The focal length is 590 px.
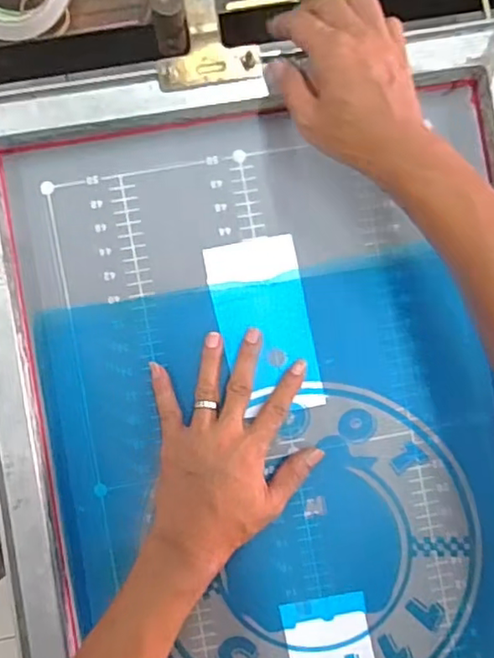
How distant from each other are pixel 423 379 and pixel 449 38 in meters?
0.279

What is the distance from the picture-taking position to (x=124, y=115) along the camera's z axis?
0.490 meters

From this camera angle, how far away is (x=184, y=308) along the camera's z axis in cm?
48.9

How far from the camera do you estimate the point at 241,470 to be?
0.439 meters

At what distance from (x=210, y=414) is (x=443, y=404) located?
193 mm

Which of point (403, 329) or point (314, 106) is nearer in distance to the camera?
point (314, 106)

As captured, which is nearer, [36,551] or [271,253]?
[36,551]

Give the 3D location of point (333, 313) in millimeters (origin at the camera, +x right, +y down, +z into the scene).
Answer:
(72, -11, 493)

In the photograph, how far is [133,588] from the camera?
16.26 inches

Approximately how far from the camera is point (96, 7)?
522 millimetres

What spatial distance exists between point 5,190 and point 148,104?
0.135 m

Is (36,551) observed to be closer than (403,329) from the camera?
Yes

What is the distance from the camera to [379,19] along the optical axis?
429 mm

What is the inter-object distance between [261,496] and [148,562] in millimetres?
96

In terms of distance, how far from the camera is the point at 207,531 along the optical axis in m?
0.419

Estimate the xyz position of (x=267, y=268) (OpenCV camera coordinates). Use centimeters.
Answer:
(1.7, -4.8, 49.5)

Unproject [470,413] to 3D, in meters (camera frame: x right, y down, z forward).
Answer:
(0.184, 0.071, 0.481)

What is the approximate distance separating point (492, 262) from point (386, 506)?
226 millimetres

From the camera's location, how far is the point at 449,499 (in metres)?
0.477

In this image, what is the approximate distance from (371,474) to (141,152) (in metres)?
0.325

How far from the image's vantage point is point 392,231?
497mm
